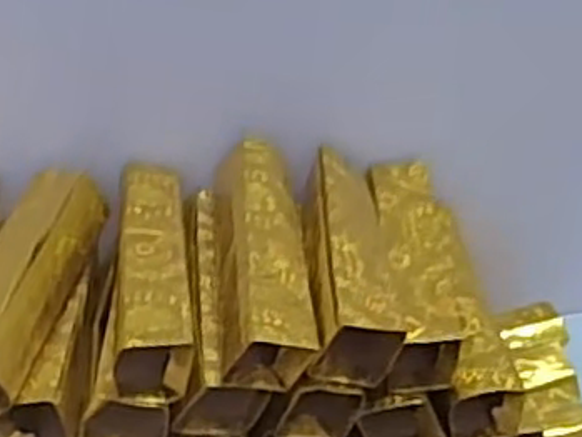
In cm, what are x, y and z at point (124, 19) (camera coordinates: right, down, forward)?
(-18.7, -22.4, 116.6)

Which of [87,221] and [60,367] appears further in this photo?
[87,221]

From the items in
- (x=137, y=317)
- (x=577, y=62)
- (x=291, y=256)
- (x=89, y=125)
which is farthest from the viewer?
(x=89, y=125)

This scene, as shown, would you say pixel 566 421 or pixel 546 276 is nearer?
pixel 566 421

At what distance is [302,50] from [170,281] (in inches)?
31.64

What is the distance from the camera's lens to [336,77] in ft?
3.905

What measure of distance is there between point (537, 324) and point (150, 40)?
2.501 feet

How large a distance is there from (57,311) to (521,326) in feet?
0.768

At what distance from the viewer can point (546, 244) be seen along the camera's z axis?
3.626 feet

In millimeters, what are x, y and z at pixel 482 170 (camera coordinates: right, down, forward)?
(207, -51, 1135)

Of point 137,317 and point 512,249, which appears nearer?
point 137,317

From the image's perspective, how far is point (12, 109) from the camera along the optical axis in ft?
3.734

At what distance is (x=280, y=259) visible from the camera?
426 millimetres

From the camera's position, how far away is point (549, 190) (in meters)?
1.094

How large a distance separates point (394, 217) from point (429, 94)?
70.7 centimetres

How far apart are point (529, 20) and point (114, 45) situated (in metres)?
0.453

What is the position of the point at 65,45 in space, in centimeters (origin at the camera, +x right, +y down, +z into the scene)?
(-25.0, -19.2, 115.2)

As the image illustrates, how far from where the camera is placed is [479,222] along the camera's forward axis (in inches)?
45.01

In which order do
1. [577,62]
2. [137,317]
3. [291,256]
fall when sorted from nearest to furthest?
[137,317], [291,256], [577,62]

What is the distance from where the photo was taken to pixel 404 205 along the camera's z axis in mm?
478

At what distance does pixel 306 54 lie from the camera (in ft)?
3.894

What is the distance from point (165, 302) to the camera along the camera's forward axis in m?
0.401

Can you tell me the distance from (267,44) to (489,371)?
0.816 metres
